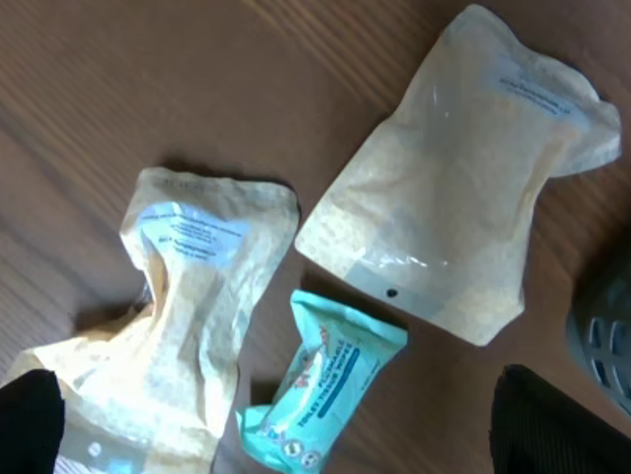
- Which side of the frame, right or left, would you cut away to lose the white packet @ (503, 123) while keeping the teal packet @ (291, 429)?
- Right.
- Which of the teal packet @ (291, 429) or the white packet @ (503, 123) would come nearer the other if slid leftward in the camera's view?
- The white packet.
